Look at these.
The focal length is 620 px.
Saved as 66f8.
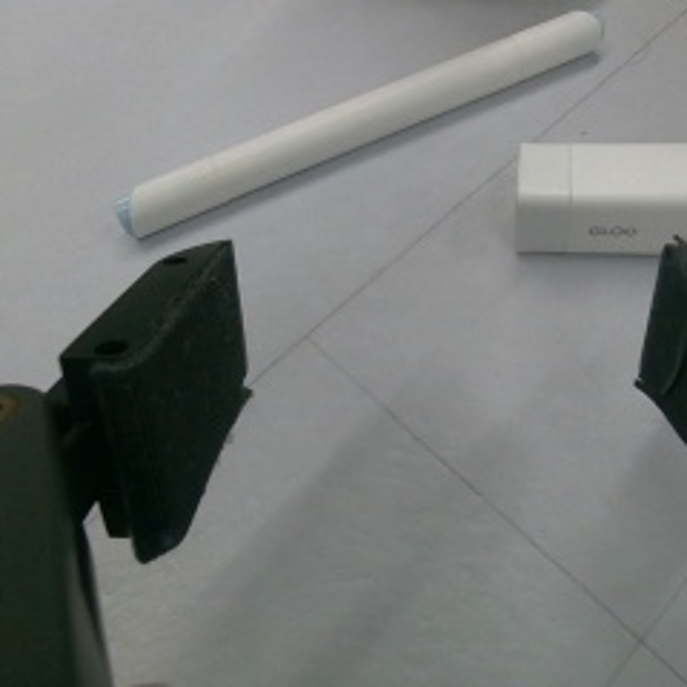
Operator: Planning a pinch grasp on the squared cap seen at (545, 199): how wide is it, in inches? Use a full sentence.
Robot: Edge to edge, the squared cap seen at (545, 199) spans 0.4 inches.
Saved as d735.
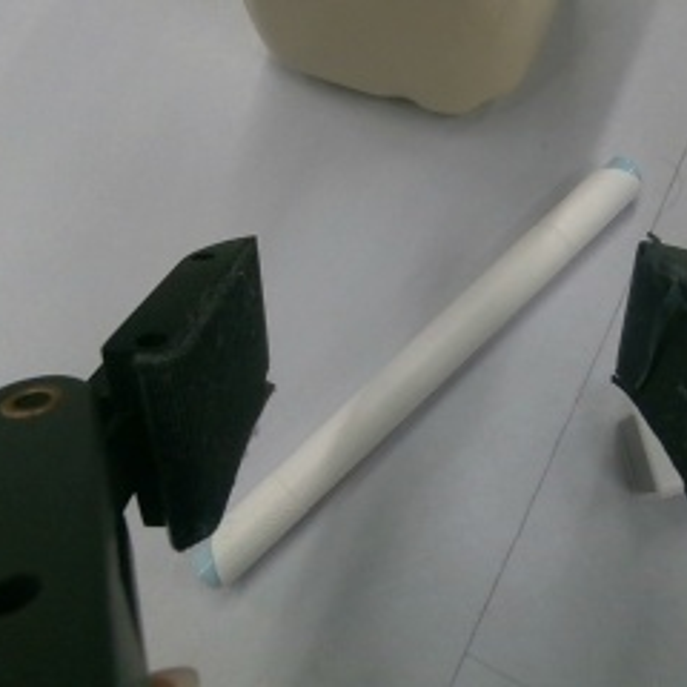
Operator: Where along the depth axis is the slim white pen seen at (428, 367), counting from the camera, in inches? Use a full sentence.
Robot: The slim white pen seen at (428, 367) lies at roughly 6.0 inches from the camera.
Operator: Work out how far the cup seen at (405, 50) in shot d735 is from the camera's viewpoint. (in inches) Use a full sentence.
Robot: The depth of the cup seen at (405, 50) in shot d735 is 6.0 inches.
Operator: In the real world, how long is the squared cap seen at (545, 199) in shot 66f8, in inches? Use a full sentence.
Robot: The estimated length of the squared cap seen at (545, 199) in shot 66f8 is 0.9 inches.
